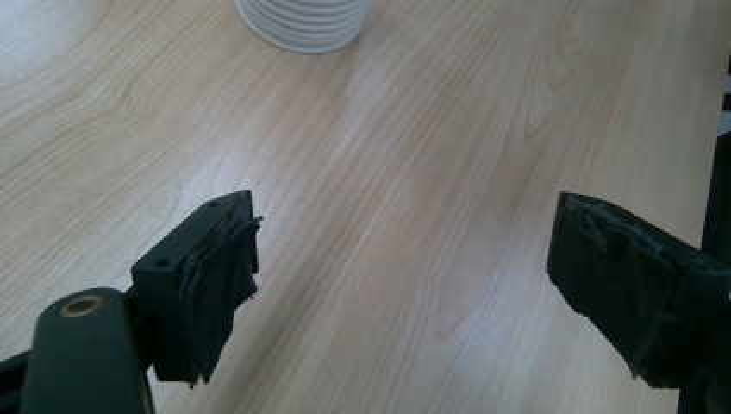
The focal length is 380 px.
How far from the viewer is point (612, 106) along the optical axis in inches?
9.75

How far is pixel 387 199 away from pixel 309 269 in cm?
5.1

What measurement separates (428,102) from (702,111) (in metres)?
0.220

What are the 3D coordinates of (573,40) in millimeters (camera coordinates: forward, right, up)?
(260, 145, 117)

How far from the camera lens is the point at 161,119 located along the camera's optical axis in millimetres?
168

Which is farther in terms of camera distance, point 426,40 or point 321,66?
point 426,40

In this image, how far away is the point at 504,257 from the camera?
0.618 feet

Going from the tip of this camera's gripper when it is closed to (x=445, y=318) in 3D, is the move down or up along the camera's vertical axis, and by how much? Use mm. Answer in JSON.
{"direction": "down", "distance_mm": 43}

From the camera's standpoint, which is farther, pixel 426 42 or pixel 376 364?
pixel 426 42

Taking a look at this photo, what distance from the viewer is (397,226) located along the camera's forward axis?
180 mm

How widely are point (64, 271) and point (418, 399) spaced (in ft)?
0.483

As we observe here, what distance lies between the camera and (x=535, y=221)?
201mm

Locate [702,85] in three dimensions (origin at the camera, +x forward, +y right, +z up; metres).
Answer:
(0.281, 0.255, 0.092)

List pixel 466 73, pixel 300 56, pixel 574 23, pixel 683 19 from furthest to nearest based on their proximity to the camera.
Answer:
pixel 683 19 > pixel 574 23 > pixel 466 73 > pixel 300 56

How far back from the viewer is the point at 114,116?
16.3 centimetres

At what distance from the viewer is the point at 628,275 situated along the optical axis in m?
0.060

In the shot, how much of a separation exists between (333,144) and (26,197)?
0.414 feet

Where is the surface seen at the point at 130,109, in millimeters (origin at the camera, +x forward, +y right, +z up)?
(166, -105, 44)

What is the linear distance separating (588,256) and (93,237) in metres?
0.167

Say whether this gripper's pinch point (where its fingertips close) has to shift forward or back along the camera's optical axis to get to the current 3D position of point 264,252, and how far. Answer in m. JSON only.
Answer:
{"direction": "forward", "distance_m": 0.047}

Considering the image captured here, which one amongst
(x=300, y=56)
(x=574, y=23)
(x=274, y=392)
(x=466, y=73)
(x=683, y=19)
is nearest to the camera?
(x=274, y=392)

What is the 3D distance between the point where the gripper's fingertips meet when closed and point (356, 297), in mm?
61

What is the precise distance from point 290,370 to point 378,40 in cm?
17.8

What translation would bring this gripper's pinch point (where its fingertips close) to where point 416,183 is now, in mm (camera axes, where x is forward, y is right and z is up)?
(76, 16, 19)

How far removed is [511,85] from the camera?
0.754 ft

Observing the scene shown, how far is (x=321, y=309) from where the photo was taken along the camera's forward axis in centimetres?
15.8

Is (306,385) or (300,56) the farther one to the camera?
(300,56)
